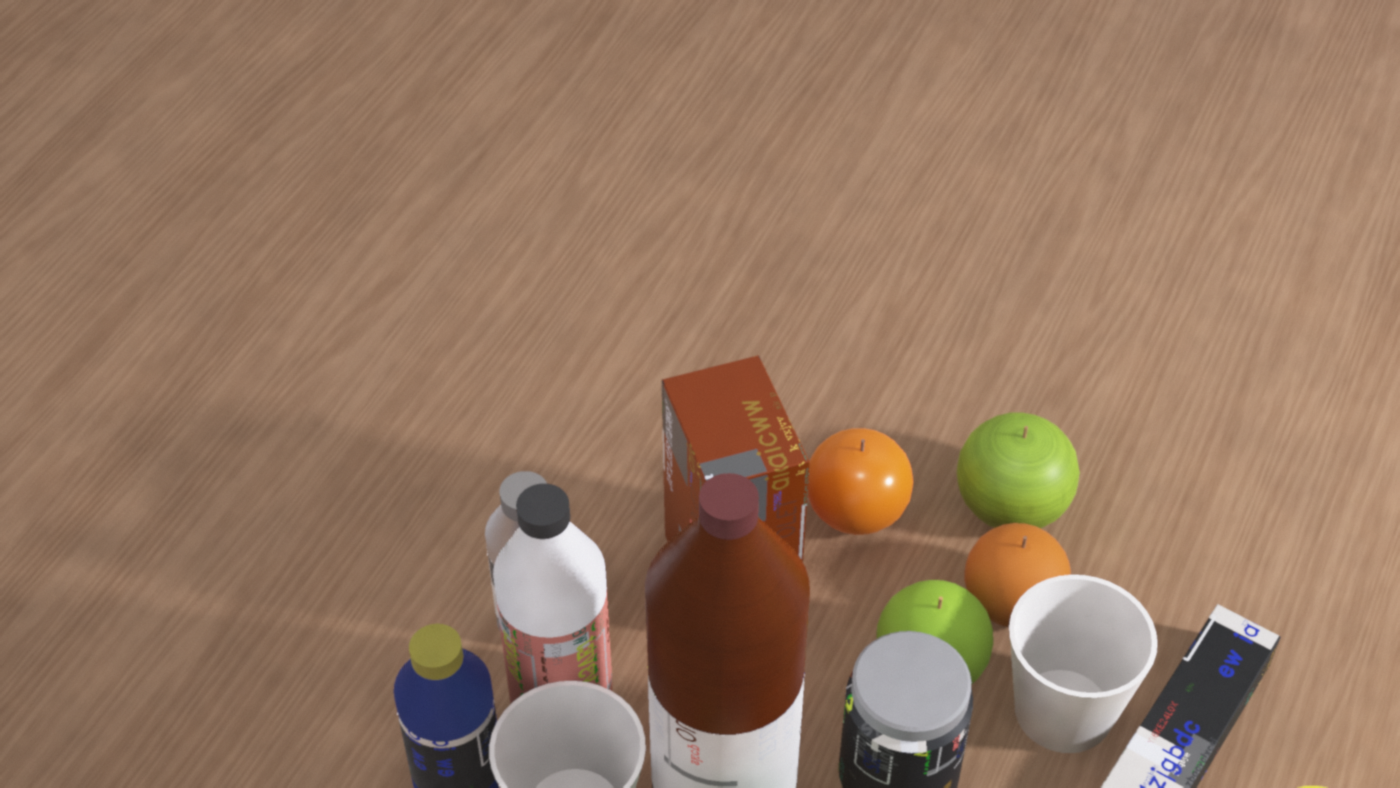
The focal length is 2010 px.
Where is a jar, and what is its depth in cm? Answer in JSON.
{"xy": [905, 714], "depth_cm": 116.1}
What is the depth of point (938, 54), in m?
1.716
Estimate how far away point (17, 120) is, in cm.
166.1
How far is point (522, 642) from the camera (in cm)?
119.0
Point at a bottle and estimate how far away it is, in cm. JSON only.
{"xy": [726, 647], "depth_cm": 104.1}
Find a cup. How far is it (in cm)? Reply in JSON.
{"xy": [1078, 656], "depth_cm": 129.6}
